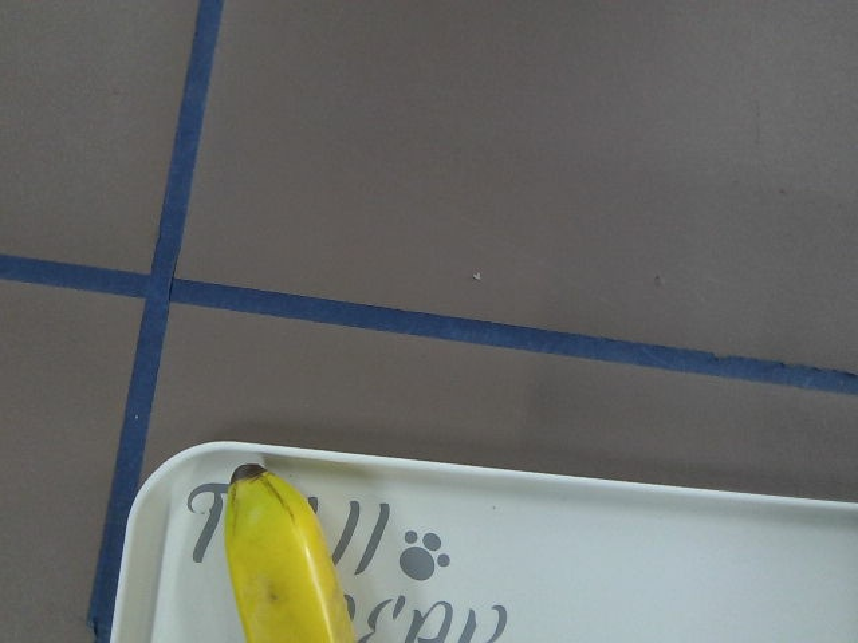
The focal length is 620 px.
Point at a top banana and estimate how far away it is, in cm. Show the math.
Position in the image: (290, 602)
Endpoints: (230, 572), (325, 545)
Span in pixels = √((325 − 230)² + (572 − 545)²) = 99 px
Actual span ≈ 3.3 cm
Depth = focal length × actual span / span in pixels = 620 × 3.3 / 99 = 20.7 cm
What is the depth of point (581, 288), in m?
0.27
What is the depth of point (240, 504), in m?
0.22
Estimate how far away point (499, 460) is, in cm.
25.6
